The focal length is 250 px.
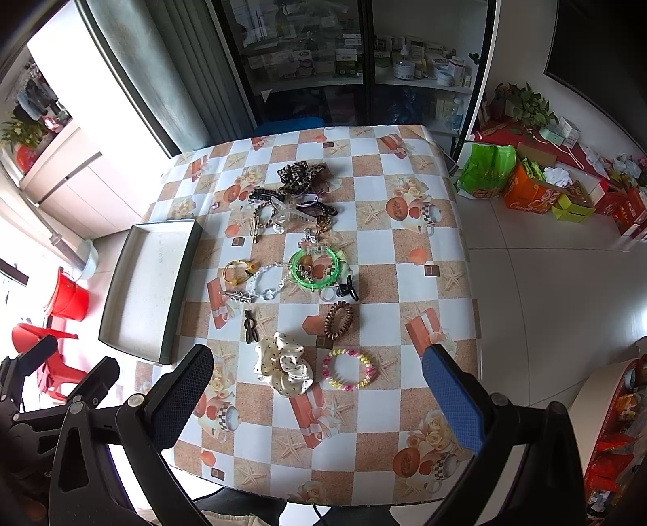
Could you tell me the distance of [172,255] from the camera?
1.529ft

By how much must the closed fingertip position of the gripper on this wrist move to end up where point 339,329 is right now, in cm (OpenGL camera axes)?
(3.3, -4.5, -24.5)

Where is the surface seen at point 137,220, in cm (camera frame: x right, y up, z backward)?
(-105.3, 32.4, -116.2)

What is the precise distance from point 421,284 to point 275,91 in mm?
890

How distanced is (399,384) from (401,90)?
39.08 inches

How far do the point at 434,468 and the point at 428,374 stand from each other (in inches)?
12.72

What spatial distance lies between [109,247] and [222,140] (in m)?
1.338

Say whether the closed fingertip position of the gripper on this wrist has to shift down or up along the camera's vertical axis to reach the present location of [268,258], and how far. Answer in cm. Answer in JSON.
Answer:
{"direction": "up", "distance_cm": 6.7}

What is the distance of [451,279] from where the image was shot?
365mm

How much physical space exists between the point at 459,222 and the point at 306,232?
29.0cm

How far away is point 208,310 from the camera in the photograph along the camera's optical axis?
1.363 feet

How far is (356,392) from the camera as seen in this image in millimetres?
334

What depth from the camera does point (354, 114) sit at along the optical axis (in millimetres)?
893

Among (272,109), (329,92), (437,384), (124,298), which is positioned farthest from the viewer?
(272,109)

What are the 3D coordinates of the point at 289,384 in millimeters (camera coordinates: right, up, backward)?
(-40, -158, -337)

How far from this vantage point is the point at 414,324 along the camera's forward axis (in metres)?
0.355

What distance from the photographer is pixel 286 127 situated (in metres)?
0.821

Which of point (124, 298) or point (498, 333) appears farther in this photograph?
point (498, 333)

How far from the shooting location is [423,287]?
0.372m

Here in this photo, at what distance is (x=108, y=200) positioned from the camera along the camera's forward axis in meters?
0.942

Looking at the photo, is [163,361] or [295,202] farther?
[295,202]

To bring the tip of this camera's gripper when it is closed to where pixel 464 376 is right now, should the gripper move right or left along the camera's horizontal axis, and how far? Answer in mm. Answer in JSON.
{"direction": "right", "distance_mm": 56}

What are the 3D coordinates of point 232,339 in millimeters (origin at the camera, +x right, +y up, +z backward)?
(-141, -106, -390)

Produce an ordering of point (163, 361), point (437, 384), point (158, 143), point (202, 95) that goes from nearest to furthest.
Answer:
point (437, 384), point (163, 361), point (202, 95), point (158, 143)

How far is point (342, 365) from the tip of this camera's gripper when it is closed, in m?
0.246

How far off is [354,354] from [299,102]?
98.4 centimetres

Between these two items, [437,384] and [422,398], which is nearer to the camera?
[437,384]
